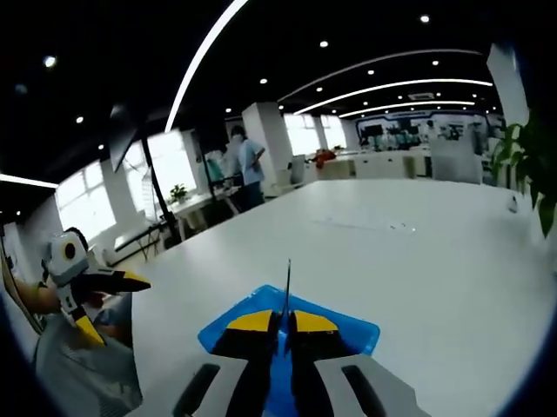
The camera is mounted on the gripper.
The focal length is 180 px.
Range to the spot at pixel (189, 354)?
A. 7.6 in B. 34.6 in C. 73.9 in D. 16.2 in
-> A.
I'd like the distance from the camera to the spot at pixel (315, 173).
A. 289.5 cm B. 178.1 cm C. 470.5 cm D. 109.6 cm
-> A.
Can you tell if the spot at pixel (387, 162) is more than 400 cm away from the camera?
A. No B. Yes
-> A.
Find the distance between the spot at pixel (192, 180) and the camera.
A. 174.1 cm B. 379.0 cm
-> B.
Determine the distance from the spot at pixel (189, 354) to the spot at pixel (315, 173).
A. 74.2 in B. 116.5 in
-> B.
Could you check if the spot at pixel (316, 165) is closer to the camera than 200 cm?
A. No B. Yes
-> A.
